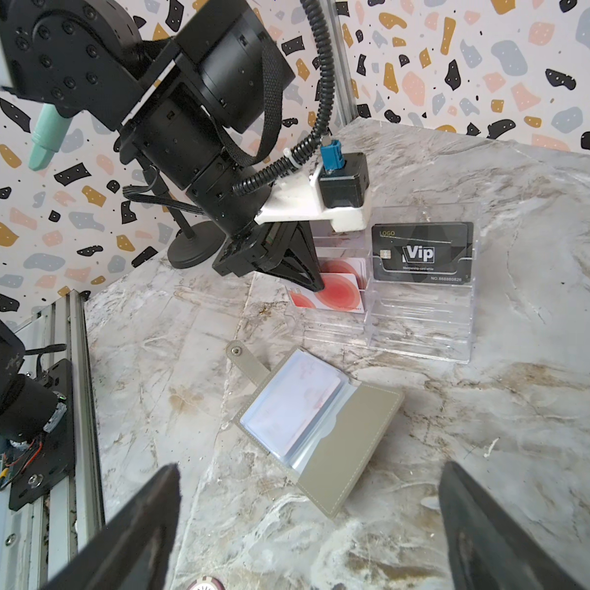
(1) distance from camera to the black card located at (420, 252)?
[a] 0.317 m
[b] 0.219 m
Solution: [a]
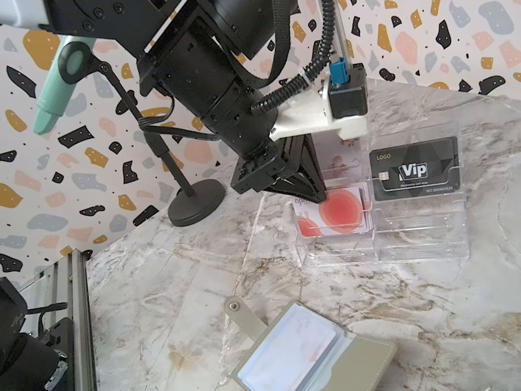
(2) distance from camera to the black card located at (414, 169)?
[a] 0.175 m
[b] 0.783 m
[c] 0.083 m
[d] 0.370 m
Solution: [d]
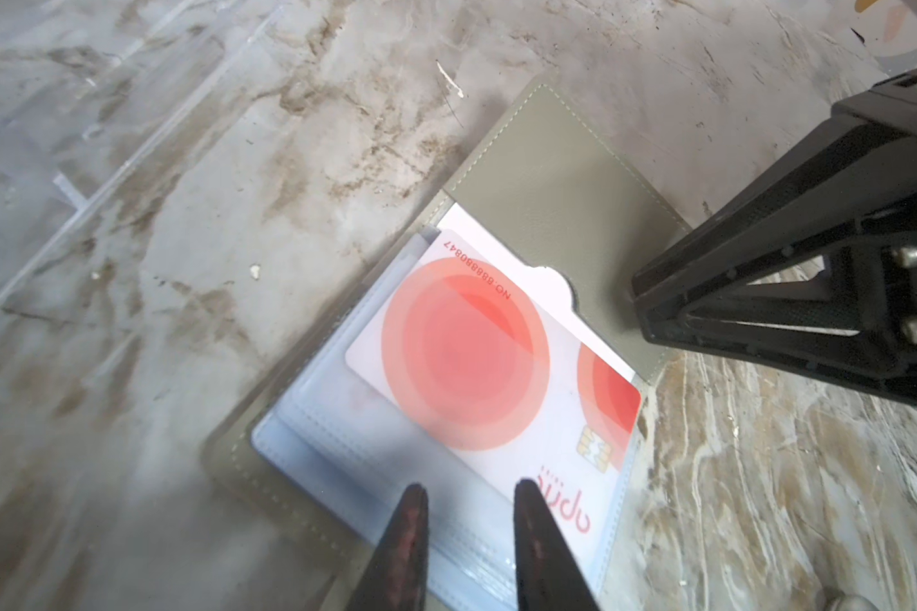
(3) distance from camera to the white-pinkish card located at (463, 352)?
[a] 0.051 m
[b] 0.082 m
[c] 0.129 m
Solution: [c]
